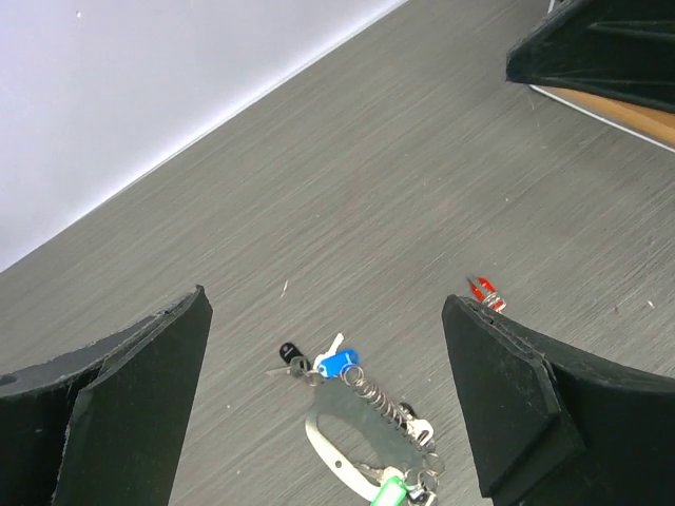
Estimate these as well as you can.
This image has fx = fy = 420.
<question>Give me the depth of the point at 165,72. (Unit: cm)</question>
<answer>Roughly 61.0 cm from the viewpoint.</answer>
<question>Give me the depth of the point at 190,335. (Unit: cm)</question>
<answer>Roughly 13.0 cm from the viewpoint.</answer>
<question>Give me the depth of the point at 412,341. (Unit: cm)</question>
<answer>Roughly 48.2 cm from the viewpoint.</answer>
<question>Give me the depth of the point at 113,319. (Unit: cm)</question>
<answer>Roughly 58.4 cm from the viewpoint.</answer>
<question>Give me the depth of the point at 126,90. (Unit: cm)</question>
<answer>Roughly 59.8 cm from the viewpoint.</answer>
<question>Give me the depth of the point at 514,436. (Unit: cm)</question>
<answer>Roughly 9.5 cm from the viewpoint.</answer>
